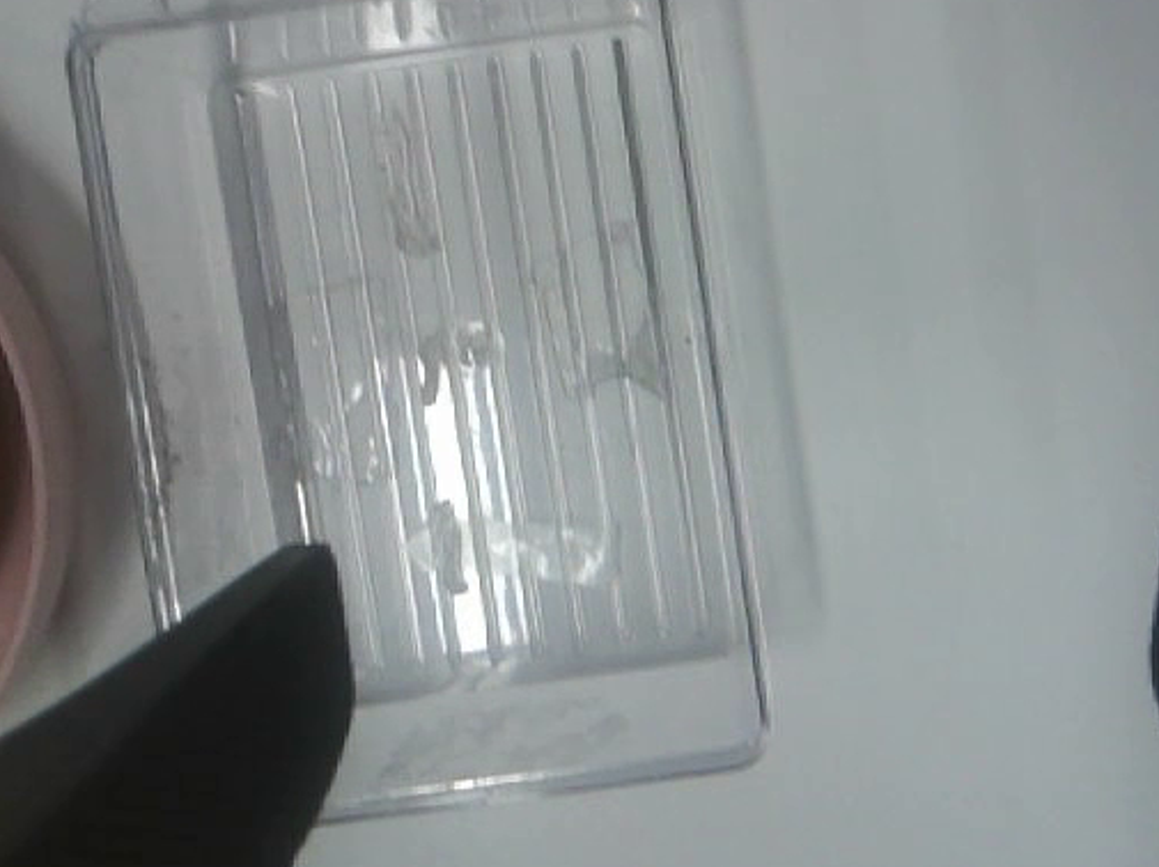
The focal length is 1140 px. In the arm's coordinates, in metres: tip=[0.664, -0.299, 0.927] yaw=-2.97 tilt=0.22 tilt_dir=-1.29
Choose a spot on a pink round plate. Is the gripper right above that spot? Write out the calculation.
Pink round plate: pixel (33, 432)
Spot straight below the gripper: (731, 327)
Gap right in the image ≈ -0.168 m
Gap up in the image ≈ -0.022 m
Image right, in the arm's axes = (cos(yaw), sin(yaw)) = (cos(-2.97), sin(-2.97)) = (-0.985, -0.171)
Image up, in the arm's axes = (-sin(yaw), cos(yaw)) = (0.171, -0.985)
Move = gap right · image right + gap up · image up = -0.168 · (-0.985, -0.171) + (-0.022) · (0.171, -0.985) = (0.162, 0.050) m
New position = tip + move = (0.664, -0.299) + (0.162, 0.050) = (0.826, -0.249) m
Length of the move = √(0.162² + 0.050²) = 0.170 m
Lined up (within 0.02 m)? 0.170 ≥ 0.02, so no
